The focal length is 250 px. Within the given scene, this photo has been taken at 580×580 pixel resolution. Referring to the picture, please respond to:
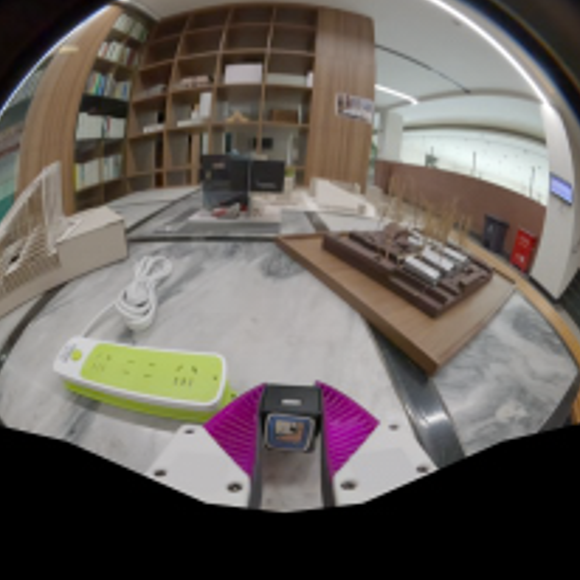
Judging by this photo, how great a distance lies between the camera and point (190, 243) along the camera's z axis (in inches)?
21.28

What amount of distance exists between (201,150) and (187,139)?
10.46 inches

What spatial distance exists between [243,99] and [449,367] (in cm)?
350.6

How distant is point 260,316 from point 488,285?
0.566 metres

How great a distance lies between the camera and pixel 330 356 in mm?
268

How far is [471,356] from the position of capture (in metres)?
0.266

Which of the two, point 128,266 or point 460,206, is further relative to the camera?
point 460,206

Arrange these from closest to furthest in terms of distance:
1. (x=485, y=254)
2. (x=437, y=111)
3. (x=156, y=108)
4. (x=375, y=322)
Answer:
1. (x=375, y=322)
2. (x=485, y=254)
3. (x=156, y=108)
4. (x=437, y=111)

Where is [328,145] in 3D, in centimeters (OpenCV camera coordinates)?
(42.1, -157.7, 232.9)

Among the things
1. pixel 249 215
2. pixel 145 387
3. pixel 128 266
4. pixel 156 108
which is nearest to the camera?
pixel 145 387

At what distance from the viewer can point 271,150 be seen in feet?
16.168

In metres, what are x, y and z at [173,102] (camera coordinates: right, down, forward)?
(-1.413, -2.294, 2.062)

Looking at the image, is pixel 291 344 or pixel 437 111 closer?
pixel 291 344

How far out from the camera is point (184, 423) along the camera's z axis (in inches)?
6.84

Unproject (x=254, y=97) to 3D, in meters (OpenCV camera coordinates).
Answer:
(-0.432, -2.454, 2.383)

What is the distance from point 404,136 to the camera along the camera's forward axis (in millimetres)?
5850

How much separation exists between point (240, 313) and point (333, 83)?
2891 mm

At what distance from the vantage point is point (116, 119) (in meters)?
1.651

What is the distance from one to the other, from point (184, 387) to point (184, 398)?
0.012 metres

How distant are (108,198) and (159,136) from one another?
3.362 feet

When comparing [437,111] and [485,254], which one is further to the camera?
[437,111]

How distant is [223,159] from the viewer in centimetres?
72.3

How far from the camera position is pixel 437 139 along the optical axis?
4.761 m
